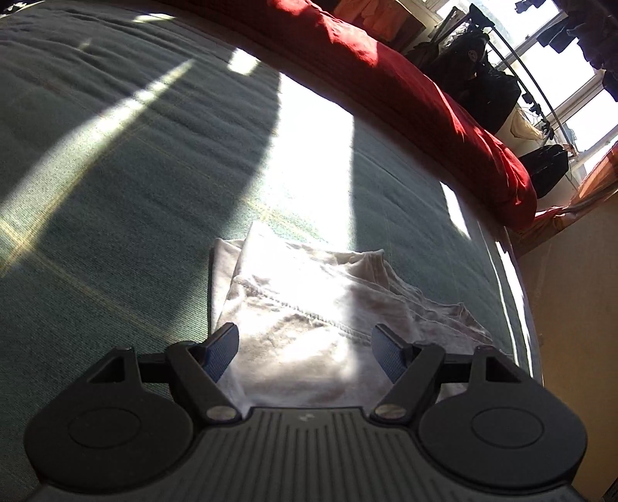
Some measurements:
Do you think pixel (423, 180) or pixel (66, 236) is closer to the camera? Pixel (66, 236)
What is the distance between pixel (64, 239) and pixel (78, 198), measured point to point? Around 3.8 cm
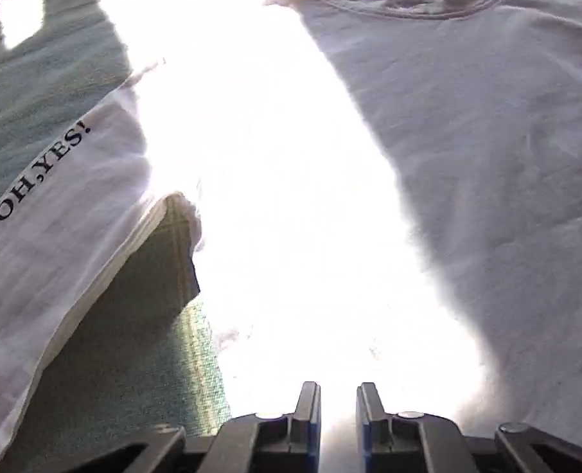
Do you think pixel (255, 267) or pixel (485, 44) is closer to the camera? Pixel (255, 267)
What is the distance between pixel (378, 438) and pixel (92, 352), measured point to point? Around 18.1 cm
